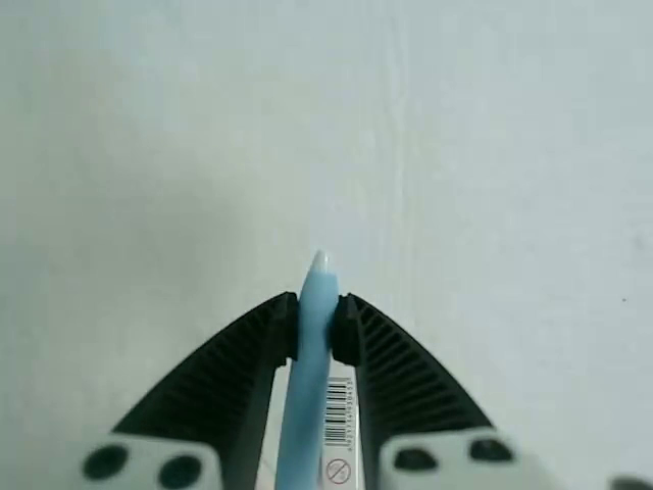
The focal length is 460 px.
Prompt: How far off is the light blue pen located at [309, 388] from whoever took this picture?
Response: Approximately 5.2 in.

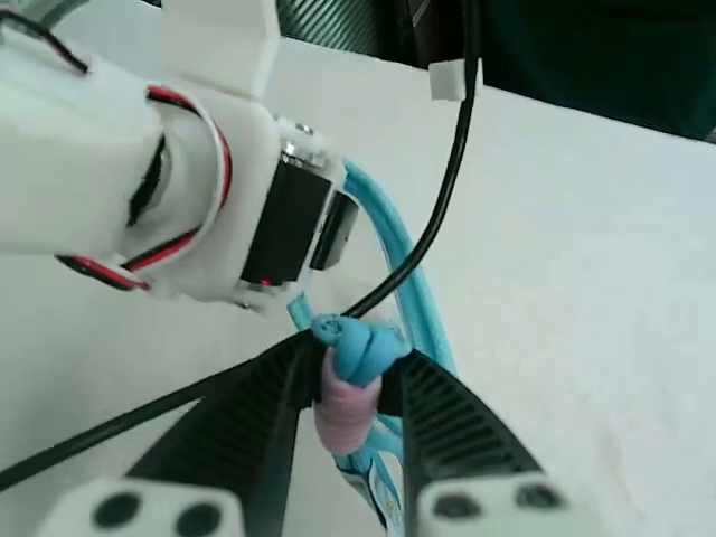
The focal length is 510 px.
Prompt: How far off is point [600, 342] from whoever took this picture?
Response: Approximately 14.3 in.

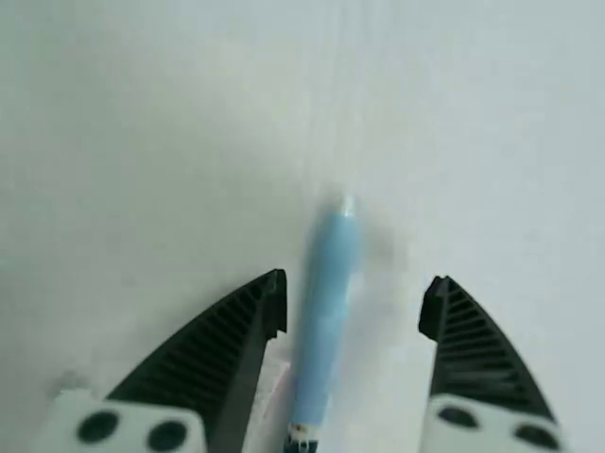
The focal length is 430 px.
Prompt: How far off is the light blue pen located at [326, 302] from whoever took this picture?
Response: Approximately 5.9 in.

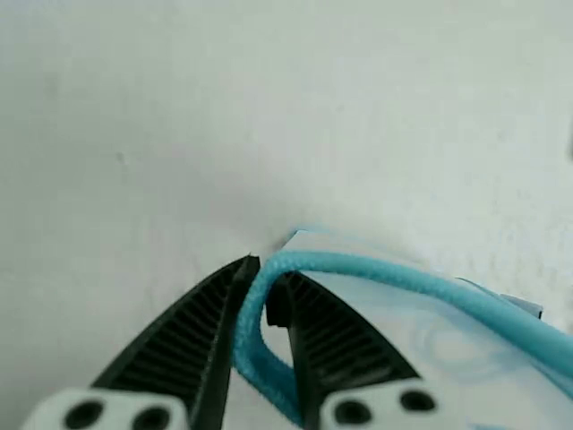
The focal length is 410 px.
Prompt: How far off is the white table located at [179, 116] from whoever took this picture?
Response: Approximately 10.7 in.

